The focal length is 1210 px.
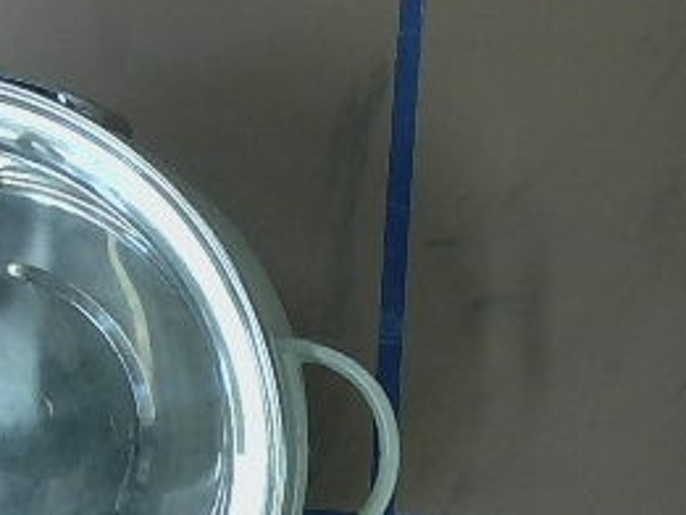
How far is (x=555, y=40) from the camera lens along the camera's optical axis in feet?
1.697

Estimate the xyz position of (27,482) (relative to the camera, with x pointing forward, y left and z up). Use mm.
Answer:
(419, 110, -79)

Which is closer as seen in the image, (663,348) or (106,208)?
(106,208)

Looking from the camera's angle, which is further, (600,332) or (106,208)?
(600,332)

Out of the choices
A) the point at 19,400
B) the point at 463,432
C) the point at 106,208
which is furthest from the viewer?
the point at 463,432

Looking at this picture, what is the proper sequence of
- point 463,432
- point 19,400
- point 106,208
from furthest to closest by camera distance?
point 463,432
point 19,400
point 106,208

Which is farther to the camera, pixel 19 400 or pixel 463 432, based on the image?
pixel 463 432

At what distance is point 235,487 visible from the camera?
1.247 ft

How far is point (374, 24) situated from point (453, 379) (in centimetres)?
15.2

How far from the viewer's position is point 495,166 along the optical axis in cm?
51.4

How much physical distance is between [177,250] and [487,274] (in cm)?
17.0

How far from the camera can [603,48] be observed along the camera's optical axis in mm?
517

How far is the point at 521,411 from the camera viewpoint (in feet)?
1.663

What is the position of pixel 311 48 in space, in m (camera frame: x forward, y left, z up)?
(0.516, 0.013, 0.087)

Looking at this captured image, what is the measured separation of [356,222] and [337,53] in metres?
0.071

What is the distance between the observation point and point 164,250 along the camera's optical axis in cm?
38.9

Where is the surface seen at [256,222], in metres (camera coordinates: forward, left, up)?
(0.511, 0.036, 0.015)

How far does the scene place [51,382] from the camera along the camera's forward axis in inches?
17.12

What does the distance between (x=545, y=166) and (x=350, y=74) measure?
90 millimetres

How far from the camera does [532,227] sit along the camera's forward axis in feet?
1.680

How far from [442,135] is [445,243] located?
0.045 meters

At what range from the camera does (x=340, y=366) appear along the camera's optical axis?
14.89 inches

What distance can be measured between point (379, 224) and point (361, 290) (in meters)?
0.029
